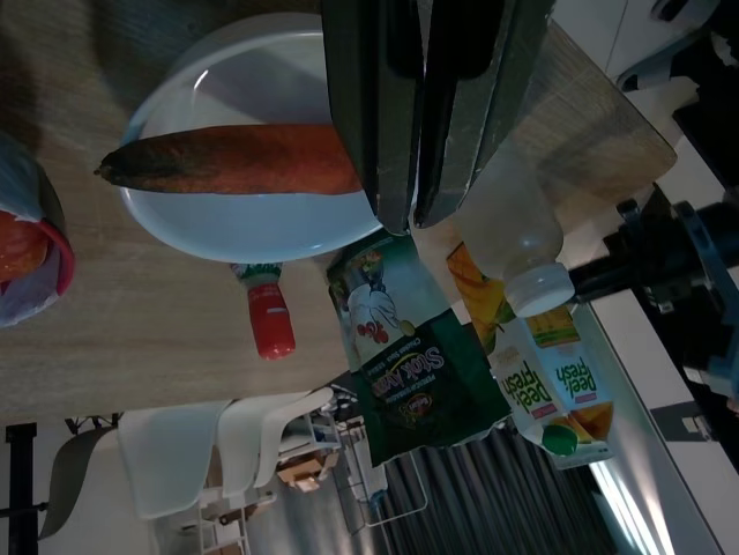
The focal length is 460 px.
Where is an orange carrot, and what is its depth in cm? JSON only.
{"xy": [230, 158], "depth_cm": 19.7}
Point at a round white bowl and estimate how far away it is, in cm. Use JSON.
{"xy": [218, 226], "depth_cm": 25.4}
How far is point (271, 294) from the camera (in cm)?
34.6
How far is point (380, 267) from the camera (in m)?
0.395
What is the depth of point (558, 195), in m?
0.455
